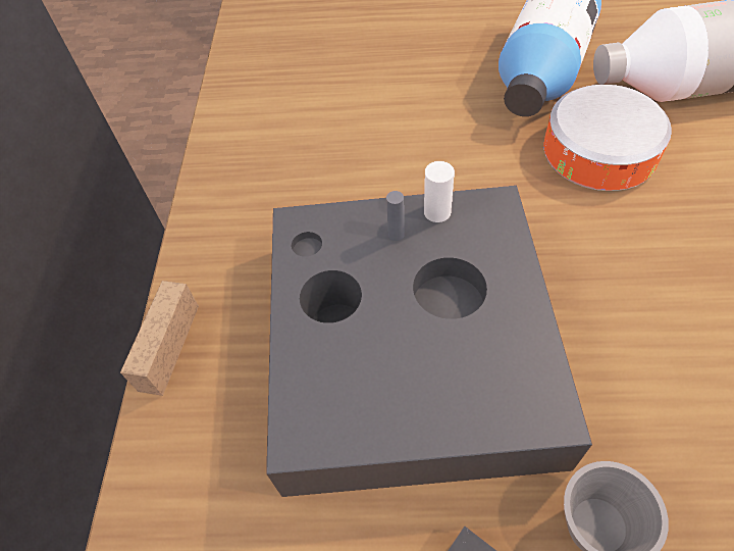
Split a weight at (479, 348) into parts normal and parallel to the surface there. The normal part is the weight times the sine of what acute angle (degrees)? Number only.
90
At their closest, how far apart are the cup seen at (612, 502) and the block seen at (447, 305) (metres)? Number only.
0.006
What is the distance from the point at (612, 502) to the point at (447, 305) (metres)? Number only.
0.138
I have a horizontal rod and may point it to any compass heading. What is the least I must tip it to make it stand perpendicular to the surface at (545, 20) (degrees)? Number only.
85
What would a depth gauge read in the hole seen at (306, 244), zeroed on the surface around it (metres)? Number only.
0.006
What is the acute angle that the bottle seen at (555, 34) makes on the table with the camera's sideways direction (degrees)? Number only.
67
